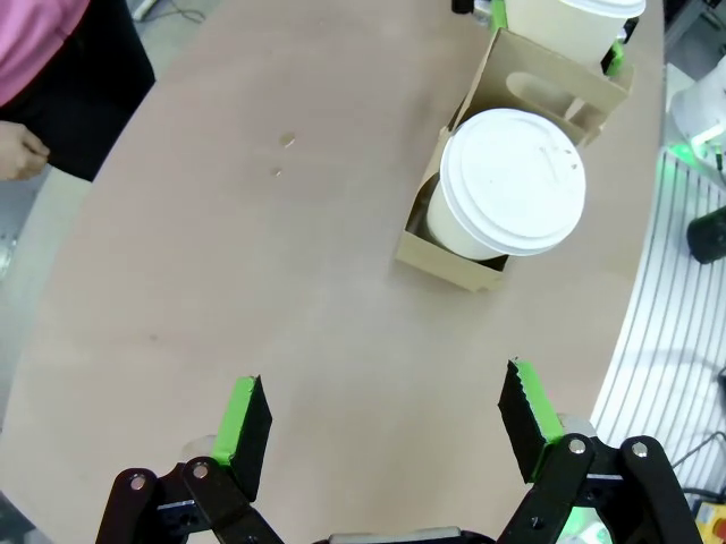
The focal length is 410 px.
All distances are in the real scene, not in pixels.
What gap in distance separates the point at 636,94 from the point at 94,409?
0.766 m

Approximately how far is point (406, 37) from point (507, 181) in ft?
1.046

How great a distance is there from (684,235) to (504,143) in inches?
22.08

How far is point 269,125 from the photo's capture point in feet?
1.363

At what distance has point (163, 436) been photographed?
35.9 centimetres

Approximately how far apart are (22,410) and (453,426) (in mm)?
502

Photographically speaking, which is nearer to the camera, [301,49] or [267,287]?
[267,287]

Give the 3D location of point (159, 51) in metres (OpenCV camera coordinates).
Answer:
(-0.887, -0.987, 1.450)

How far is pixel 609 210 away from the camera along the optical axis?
397mm

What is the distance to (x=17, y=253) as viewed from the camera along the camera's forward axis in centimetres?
132.9

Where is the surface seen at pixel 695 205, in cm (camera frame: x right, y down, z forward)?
(59.3, -12.9, 55.4)

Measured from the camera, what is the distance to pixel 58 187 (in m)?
1.375

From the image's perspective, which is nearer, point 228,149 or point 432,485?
point 432,485

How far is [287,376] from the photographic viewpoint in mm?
369

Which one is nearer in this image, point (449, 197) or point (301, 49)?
point (449, 197)

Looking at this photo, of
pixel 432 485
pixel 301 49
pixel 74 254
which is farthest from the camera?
pixel 301 49

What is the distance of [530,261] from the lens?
38.7cm

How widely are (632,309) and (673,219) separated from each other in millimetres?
191

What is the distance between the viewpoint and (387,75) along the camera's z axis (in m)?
0.425

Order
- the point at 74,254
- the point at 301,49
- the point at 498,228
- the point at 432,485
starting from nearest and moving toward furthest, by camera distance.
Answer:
the point at 498,228 → the point at 432,485 → the point at 74,254 → the point at 301,49

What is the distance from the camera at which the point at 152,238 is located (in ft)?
1.295

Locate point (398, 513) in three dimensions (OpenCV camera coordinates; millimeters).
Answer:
(34, 223, 344)

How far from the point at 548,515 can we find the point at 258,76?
0.484 metres
